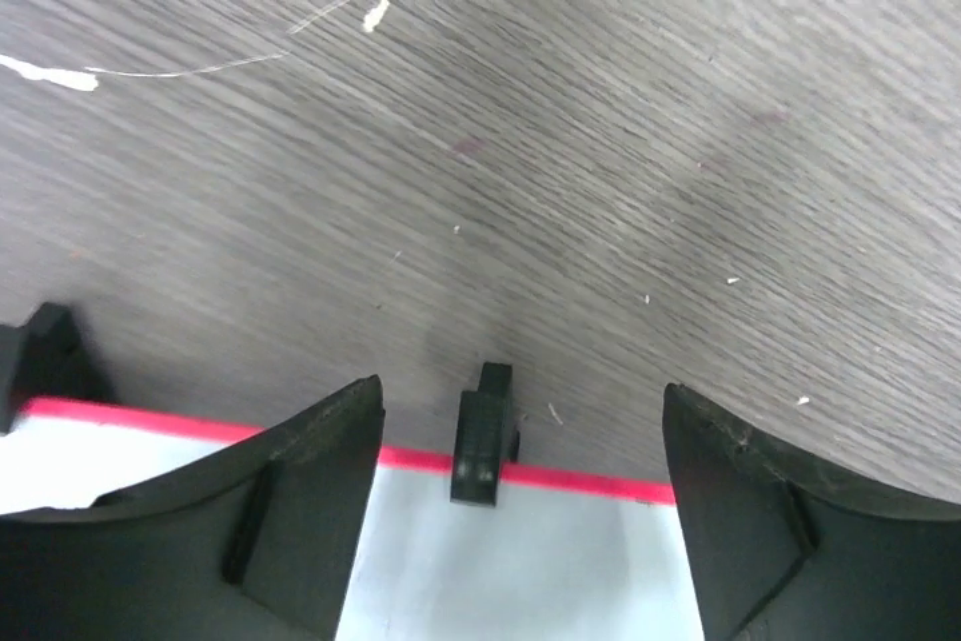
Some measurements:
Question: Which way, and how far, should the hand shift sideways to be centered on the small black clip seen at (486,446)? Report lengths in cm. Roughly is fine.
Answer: The side offset from the fingertips to the small black clip seen at (486,446) works out to 1 cm left.

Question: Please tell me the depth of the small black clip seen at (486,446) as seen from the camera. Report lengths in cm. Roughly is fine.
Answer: The distance from the camera to the small black clip seen at (486,446) is 16 cm.

